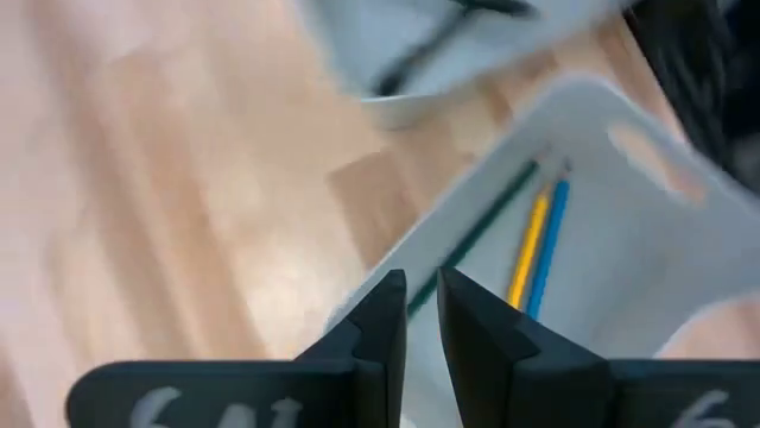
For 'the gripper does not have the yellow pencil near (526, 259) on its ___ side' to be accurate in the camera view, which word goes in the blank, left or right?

left

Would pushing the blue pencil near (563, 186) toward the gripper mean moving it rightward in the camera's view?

no

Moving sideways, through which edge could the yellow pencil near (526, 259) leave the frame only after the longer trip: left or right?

left

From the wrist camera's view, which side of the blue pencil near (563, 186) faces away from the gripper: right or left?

right

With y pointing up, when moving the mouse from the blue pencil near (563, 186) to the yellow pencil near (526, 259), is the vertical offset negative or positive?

negative

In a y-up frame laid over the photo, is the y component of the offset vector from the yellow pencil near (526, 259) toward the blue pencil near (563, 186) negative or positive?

positive

